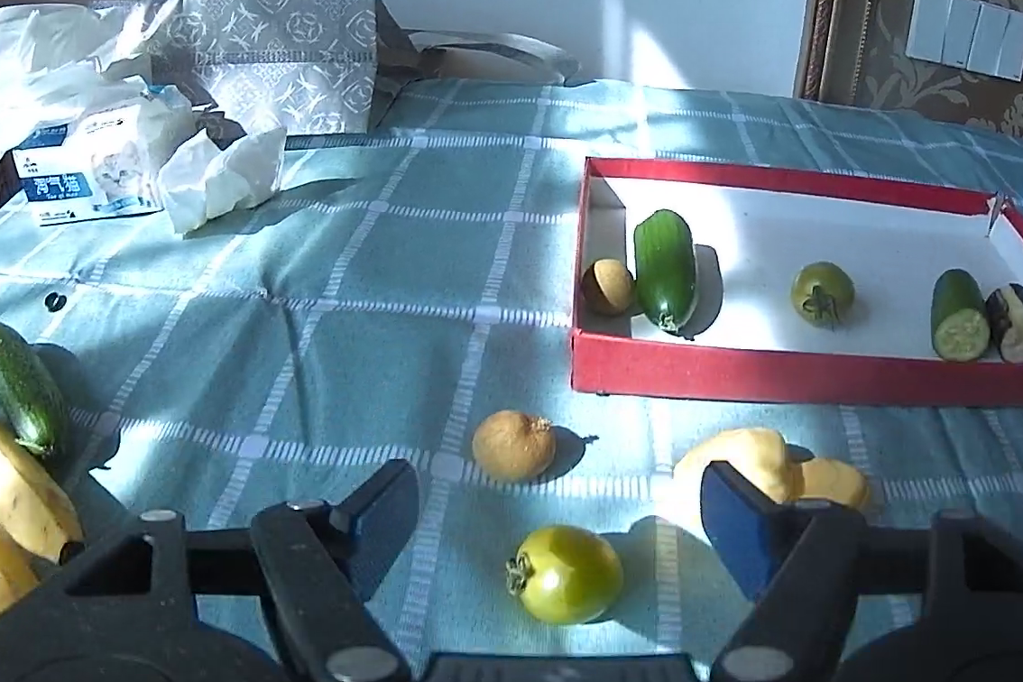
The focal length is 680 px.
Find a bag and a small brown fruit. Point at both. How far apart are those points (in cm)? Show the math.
Bag: pixel (168, 115), depth ≈ 42.5 cm
Small brown fruit: pixel (607, 287), depth ≈ 33.0 cm
Offset across the image ≈ 34.1 cm
Depth offset = 42.5 - 33.0 = 9.5 cm
Straight-line distance = √(offset across the image² + depth offset²) = √(34.1² + 9.5²) = 35.4 cm
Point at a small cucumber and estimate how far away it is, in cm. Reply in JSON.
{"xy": [21, 398], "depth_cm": 23.9}
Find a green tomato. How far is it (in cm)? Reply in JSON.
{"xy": [824, 291], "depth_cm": 32.0}
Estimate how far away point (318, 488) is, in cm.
25.0
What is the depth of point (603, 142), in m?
0.514
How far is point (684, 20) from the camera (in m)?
0.745
